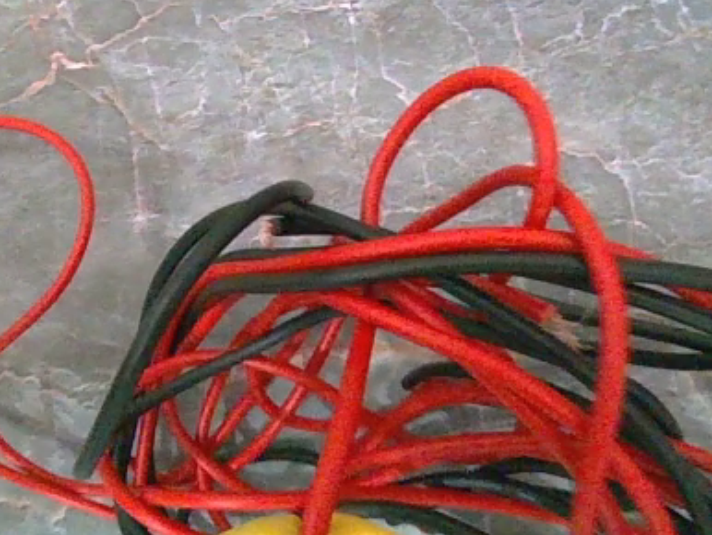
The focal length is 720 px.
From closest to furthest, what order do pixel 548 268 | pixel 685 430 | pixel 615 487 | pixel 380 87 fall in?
pixel 548 268
pixel 615 487
pixel 685 430
pixel 380 87

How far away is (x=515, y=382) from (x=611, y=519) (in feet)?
0.118

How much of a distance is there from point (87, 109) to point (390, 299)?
12.6cm

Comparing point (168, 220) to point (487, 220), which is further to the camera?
point (168, 220)

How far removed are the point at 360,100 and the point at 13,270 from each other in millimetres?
111

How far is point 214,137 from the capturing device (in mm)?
185

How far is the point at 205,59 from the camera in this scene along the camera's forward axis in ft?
0.613

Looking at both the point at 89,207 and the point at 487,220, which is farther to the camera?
the point at 89,207

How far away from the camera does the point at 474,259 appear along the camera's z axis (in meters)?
0.103

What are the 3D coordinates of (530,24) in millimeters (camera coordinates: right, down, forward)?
(39, -54, 164)

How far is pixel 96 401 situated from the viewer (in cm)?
19.3

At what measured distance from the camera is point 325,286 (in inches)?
4.33

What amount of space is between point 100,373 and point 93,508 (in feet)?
0.117

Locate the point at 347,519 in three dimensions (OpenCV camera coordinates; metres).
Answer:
(-0.001, 0.031, 0.088)

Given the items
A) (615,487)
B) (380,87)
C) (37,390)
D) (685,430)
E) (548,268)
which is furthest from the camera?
(37,390)

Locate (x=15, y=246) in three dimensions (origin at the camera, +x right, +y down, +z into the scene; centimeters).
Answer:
(-9.8, -0.6, 20.2)

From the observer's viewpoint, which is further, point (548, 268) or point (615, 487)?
point (615, 487)

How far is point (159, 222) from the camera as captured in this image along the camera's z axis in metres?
0.189

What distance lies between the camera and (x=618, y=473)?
10.8 centimetres

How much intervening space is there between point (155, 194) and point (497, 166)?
0.290 ft

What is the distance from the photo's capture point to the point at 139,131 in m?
0.192

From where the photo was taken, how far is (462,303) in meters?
0.123
